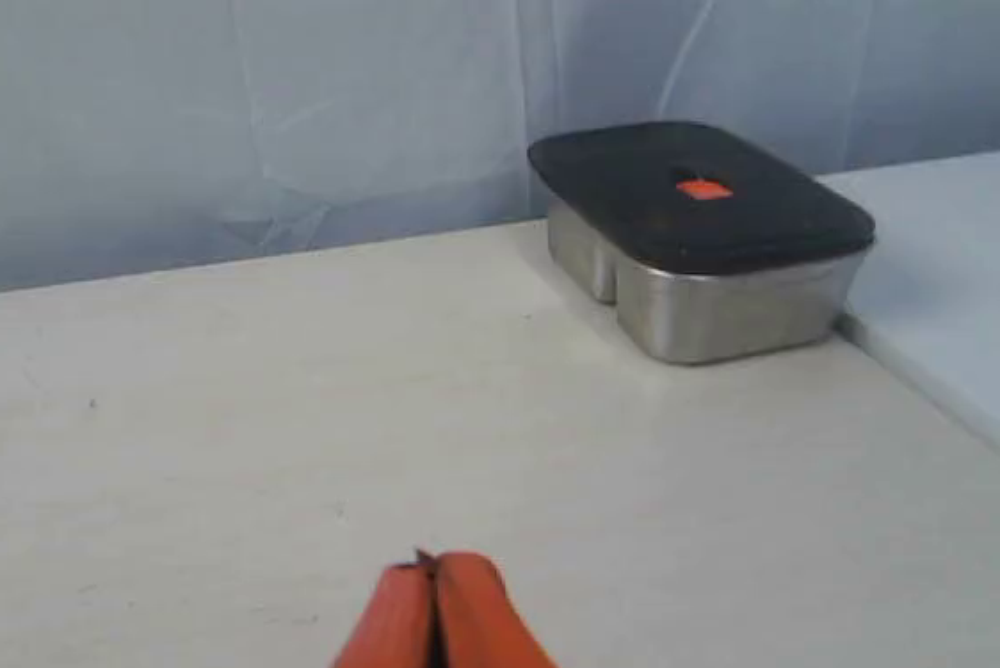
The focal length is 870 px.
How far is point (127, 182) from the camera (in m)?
0.68
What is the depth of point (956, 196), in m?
0.69
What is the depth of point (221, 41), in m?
0.64
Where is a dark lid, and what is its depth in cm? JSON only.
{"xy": [693, 200], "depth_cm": 54.9}
